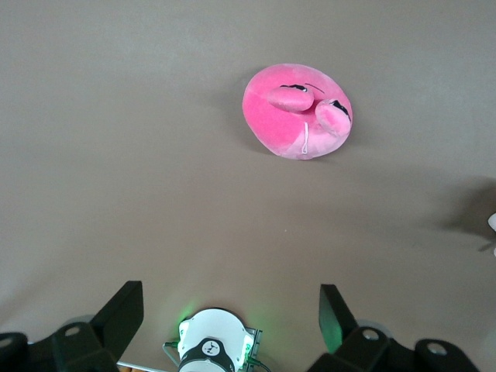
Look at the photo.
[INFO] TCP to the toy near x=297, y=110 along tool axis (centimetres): 25.4
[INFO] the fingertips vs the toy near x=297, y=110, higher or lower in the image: lower
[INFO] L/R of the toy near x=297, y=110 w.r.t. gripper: right
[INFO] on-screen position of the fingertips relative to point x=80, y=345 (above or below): above
